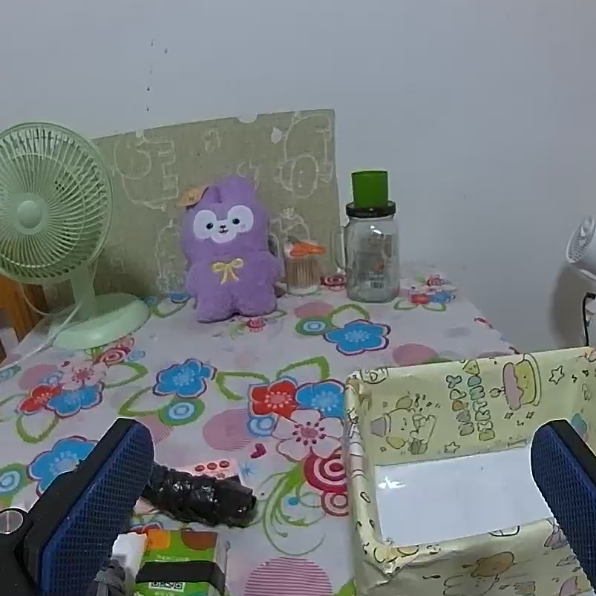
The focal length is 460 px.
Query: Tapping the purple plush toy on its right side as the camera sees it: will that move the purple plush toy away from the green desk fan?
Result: no
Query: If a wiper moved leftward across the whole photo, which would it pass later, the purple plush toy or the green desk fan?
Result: the green desk fan
